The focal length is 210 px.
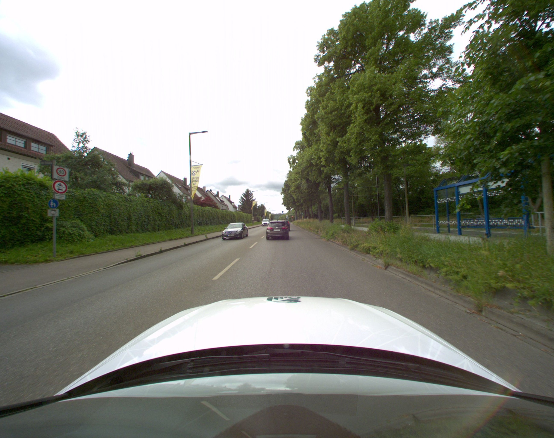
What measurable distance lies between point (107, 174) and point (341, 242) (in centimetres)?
1646

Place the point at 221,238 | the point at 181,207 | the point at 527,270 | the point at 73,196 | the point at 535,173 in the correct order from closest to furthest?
the point at 527,270 < the point at 535,173 < the point at 73,196 < the point at 221,238 < the point at 181,207

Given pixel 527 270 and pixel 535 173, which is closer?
pixel 527 270

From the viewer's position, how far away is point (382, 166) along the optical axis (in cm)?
988

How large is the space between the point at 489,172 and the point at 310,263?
199 inches

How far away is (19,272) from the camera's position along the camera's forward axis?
695 centimetres

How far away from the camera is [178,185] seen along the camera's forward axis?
49367 millimetres

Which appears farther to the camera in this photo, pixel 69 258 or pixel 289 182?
pixel 289 182

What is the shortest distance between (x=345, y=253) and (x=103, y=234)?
14798 millimetres

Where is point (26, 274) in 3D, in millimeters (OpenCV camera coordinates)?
(-8349, 1823, 6813)

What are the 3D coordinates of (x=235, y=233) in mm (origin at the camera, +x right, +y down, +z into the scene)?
(-4012, 1377, 18161)

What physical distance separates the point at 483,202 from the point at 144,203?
70.0ft

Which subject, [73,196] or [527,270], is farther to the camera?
[73,196]

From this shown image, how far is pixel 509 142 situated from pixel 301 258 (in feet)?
22.2

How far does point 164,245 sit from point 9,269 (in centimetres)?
681

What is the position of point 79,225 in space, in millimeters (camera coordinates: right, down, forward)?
(-11066, 432, 11381)

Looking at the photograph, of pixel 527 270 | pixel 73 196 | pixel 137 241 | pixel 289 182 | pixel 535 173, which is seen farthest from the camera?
pixel 289 182

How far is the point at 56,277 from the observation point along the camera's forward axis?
667 centimetres

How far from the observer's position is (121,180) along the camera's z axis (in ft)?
56.9

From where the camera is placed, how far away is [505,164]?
437cm

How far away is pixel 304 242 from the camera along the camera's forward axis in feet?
45.9

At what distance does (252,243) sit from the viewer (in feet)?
45.4

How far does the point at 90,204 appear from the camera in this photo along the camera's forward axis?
12494mm
